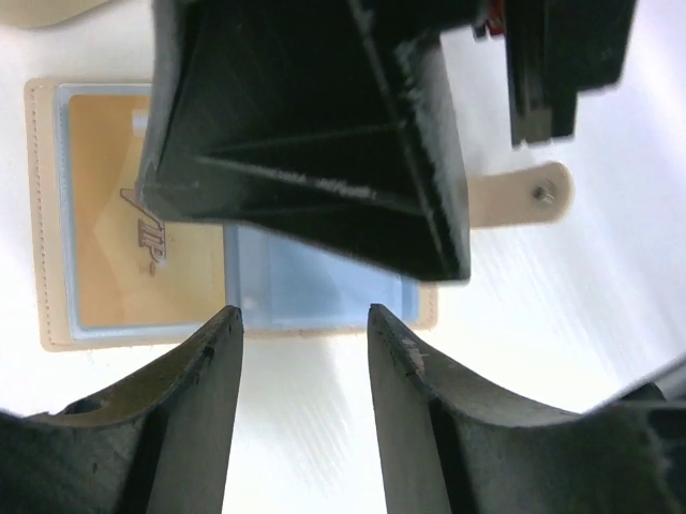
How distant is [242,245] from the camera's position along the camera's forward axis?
0.579ft

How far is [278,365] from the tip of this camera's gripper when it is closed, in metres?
0.049

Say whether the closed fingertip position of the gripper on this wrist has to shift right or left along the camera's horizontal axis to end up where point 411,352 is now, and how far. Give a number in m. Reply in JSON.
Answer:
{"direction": "right", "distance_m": 0.027}

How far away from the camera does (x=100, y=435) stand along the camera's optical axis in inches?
1.79

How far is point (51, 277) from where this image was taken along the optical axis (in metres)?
0.172

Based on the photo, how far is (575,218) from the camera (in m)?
0.208

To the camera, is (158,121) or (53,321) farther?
(53,321)

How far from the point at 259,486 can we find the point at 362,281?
0.316 feet

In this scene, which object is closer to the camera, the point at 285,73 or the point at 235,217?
the point at 285,73

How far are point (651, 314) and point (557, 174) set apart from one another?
0.099 meters

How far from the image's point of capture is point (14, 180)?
16.9 cm

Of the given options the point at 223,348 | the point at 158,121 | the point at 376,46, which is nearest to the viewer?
the point at 376,46

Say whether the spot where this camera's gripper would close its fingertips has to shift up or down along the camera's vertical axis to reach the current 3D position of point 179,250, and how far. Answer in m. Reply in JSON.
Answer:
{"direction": "up", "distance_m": 0.022}

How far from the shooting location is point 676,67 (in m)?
0.212

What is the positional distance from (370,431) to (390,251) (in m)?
0.129

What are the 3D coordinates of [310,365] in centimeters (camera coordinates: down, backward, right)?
(4.5, -19.1, -1.4)

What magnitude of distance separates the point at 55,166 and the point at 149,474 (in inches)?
6.11

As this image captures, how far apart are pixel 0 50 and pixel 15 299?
95mm

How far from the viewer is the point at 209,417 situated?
0.094m

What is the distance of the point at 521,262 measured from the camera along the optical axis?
204 mm

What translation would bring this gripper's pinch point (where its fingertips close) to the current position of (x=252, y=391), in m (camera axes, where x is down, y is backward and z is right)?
(0.036, -0.038, -0.024)

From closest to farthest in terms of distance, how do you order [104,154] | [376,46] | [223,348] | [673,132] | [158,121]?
[376,46]
[158,121]
[223,348]
[104,154]
[673,132]

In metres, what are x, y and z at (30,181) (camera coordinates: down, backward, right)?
(-0.029, -0.170, -0.121)

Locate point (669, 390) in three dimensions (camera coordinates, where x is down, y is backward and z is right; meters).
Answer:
(0.060, -0.217, 0.146)

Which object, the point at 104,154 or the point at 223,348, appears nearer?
the point at 223,348

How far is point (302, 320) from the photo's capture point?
0.596 feet
